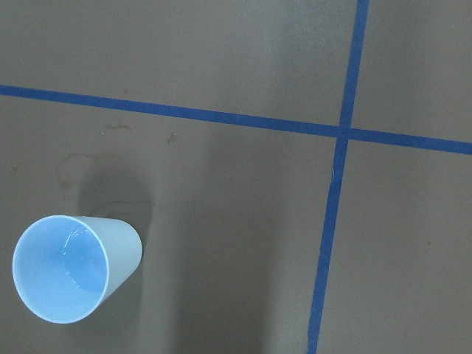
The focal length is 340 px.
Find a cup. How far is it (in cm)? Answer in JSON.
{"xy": [72, 259], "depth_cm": 30.5}
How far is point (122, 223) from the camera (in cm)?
30.6
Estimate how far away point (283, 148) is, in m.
0.30
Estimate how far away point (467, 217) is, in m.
0.28
